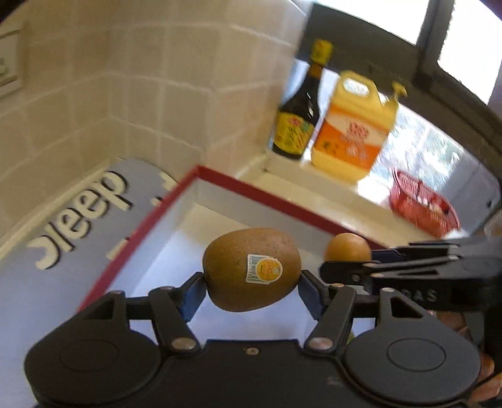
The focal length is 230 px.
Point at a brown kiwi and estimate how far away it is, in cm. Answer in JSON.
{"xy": [251, 270], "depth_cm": 12.3}
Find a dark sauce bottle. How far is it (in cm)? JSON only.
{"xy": [298, 119], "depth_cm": 44.0}
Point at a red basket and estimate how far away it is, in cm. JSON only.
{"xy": [420, 207], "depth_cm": 40.3}
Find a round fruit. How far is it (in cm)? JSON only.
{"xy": [347, 248], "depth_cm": 18.0}
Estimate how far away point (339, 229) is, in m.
0.266
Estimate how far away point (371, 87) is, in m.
0.371
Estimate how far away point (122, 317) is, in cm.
6.7
